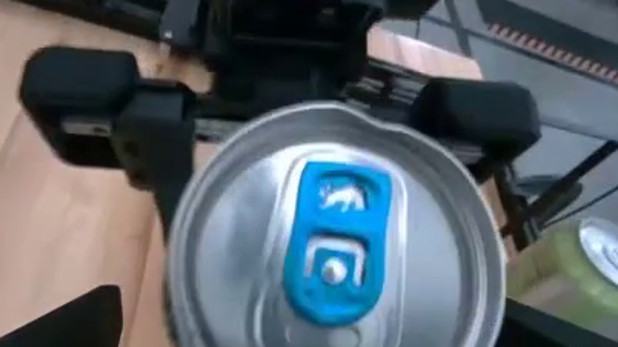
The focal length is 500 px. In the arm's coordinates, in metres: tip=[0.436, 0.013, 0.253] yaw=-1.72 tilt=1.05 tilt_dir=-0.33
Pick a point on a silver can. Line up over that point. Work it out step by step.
Silver can: at (334, 269)
Spot straight below the gripper: (294, 299)
Gap right in the picture ≈ -0.007 m, after correcting for the viewing angle (in raw pixels, the point is right of the landing spot)
Gap up in the picture ≈ -0.013 m, after correcting for the viewing angle (in raw pixels, the point is above the landing spot)
Picture right, in the arm's axes = (cos(yaw), sin(yaw)) = (cos(-1.72), sin(-1.72)) = (-0.149, -0.989)
Picture up, in the arm's axes = (-sin(yaw), cos(yaw)) = (0.989, -0.149)
Move = gap right × picture right + gap up × picture up = -0.007 × (-0.149, -0.989) + (-0.013) × (0.989, -0.149) = (-0.012, 0.009) m
New position = tip + move = (0.436, 0.013) + (-0.012, 0.009) = (0.424, 0.022) m
Length of the move = √((-0.012)² + 0.009²) = 0.015 m
Lined up before the move (within 0.02 m)? 0.015 < 0.02, so yes
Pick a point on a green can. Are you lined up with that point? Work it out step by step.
Green can: at (580, 275)
Spot straight below the gripper: (294, 299)
Gap right in the picture ≈ 0.235 m
Gap up in the picture ≈ 0.105 m
Picture right, in the arm's axes = (cos(yaw), sin(yaw)) = (cos(-1.72), sin(-1.72)) = (-0.149, -0.989)
Picture up, in the arm's axes = (-sin(yaw), cos(yaw)) = (0.989, -0.149)
Move = gap right × picture right + gap up × picture up = 0.235 × (-0.149, -0.989) + 0.105 × (0.989, -0.149) = (0.069, -0.248) m
New position = tip + move = (0.436, 0.013) + (0.069, -0.248) = (0.505, -0.235) m
Length of the move = √(0.069² + (-0.248)²) = 0.257 m
Lined up (within 0.02 m)? 0.257 ≥ 0.02, so no
